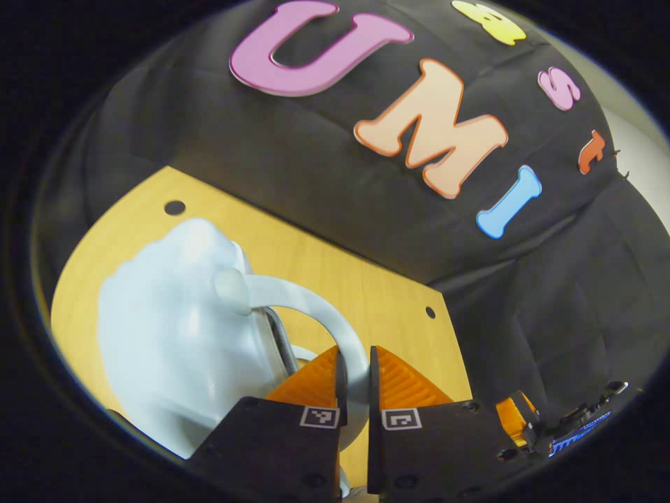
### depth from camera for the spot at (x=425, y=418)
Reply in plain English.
The spot at (x=425, y=418) appears at a camera distance of 53 millimetres.

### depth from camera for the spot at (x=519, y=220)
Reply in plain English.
The spot at (x=519, y=220) appears at a camera distance of 524 millimetres.

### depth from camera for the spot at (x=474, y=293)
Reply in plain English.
The spot at (x=474, y=293) appears at a camera distance of 690 millimetres.

